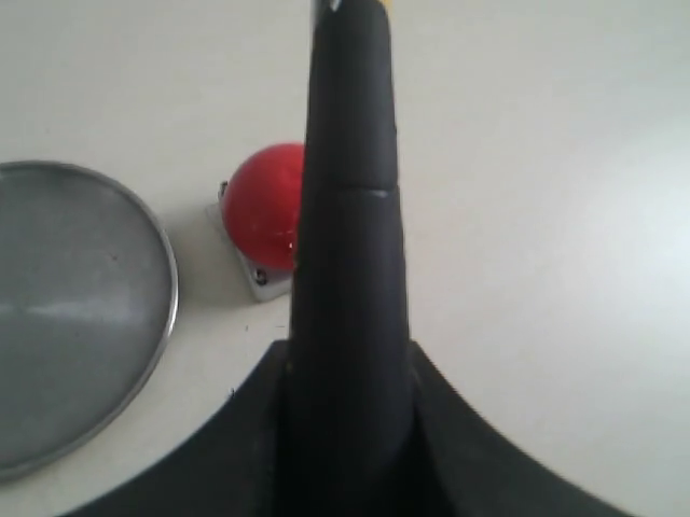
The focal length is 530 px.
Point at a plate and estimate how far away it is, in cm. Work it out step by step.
Position in the image: (74, 323)
Endpoints: (88, 169), (88, 439)
Apparent span = 439 - 169 = 270 px
Actual span ≈ 17.9 cm
Depth = focal length × actual span / apparent span = 530 × 17.9 / 270 = 35.1 cm
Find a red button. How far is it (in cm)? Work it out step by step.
Position in the image: (262, 201)
Endpoints: (255, 260), (265, 149)
Apparent span = √((265 - 255)² + (260 - 149)²) = 111 px
Actual span ≈ 7.1 cm
Depth = focal length × actual span / apparent span = 530 × 7.1 / 111 = 33.9 cm
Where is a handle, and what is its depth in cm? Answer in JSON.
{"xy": [350, 206], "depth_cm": 9.1}
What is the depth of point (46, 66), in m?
0.427
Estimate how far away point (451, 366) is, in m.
0.362
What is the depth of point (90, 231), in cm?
37.0
